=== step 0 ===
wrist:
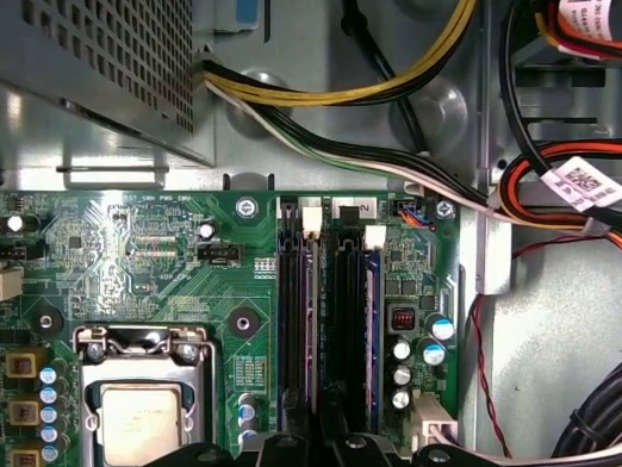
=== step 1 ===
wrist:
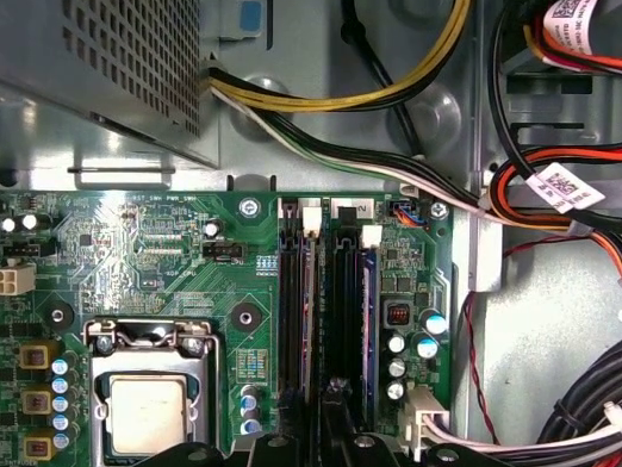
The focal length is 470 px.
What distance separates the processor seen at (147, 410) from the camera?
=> 18.0 cm.
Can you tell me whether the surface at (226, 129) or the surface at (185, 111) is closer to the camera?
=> The surface at (185, 111).
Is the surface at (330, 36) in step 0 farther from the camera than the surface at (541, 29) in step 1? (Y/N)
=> Y.
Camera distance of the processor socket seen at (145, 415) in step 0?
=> 17.1 cm.
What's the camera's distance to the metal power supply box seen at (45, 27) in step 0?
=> 5.5 cm.
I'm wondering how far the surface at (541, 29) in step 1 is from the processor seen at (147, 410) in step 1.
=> 18.6 cm.
